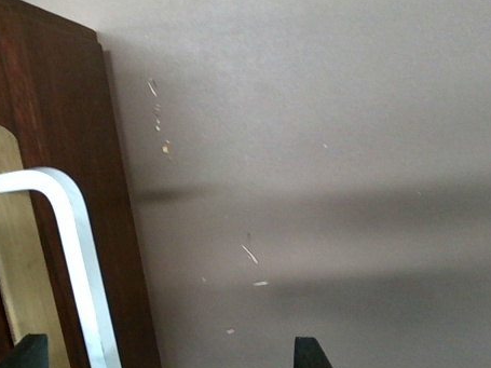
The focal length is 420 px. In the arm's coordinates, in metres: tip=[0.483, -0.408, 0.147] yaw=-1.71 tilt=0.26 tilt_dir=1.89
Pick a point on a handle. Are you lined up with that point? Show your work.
Handle: pixel (82, 281)
Spot straight below the gripper: (233, 230)
Error right in the image ~ -0.038 m
Error up in the image ~ 0.024 m, ignoring height (the point only appears below the landing spot because of the viewpoint)
Image right, in the arm's axes = (cos(yaw), sin(yaw)) = (cos(-1.71), sin(-1.71)) = (-0.139, -0.990)
Image up, in the arm's axes = (-sin(yaw), cos(yaw)) = (0.990, -0.139)
Move = error right * image right + error up * image up = -0.038 * (-0.139, -0.990) + 0.024 * (0.990, -0.139) = (0.029, 0.034) m
New position = tip + move = (0.483, -0.408) + (0.029, 0.034) = (0.512, -0.374) m
Distance to move = sqrt(0.029**2 + 0.034**2) = 0.045 m
Lined up (within 0.02 m)? 0.045 >= 0.02, so no
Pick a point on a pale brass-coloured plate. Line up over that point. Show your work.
Pale brass-coloured plate: pixel (12, 270)
Spot straight below the gripper: (233, 230)
Error right in the image ~ -0.067 m
Error up in the image ~ 0.028 m, ignoring height (the point only appears below the landing spot because of the viewpoint)
Image right, in the arm's axes = (cos(yaw), sin(yaw)) = (cos(-1.71), sin(-1.71)) = (-0.139, -0.990)
Image up, in the arm's axes = (-sin(yaw), cos(yaw)) = (0.990, -0.139)
Move = error right * image right + error up * image up = -0.067 * (-0.139, -0.990) + 0.028 * (0.990, -0.139) = (0.037, 0.062) m
New position = tip + move = (0.483, -0.408) + (0.037, 0.062) = (0.520, -0.346) m
Distance to move = sqrt(0.037**2 + 0.062**2) = 0.072 m
Lined up already (within 0.02 m)? 0.072 >= 0.02, so no
